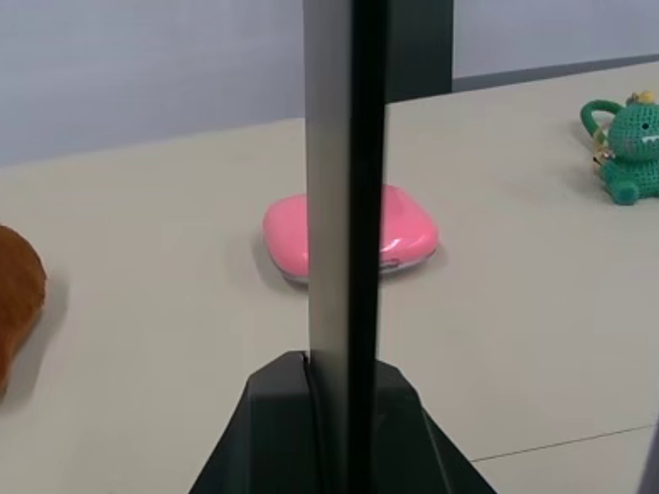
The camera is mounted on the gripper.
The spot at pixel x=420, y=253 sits 312mm from the camera.
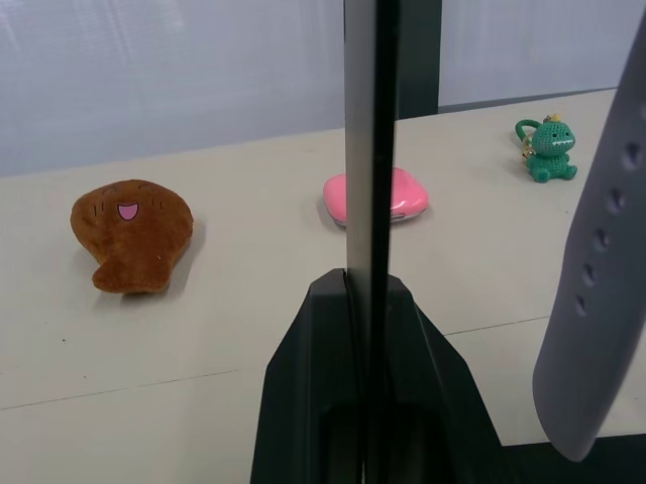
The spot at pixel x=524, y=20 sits 671mm from the camera.
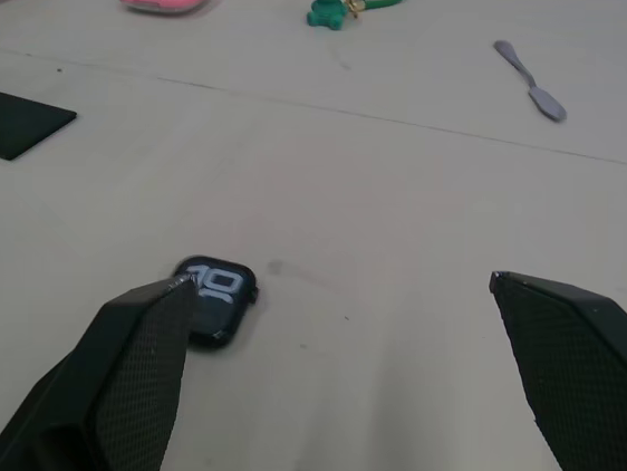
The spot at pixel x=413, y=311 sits 187mm from the camera.
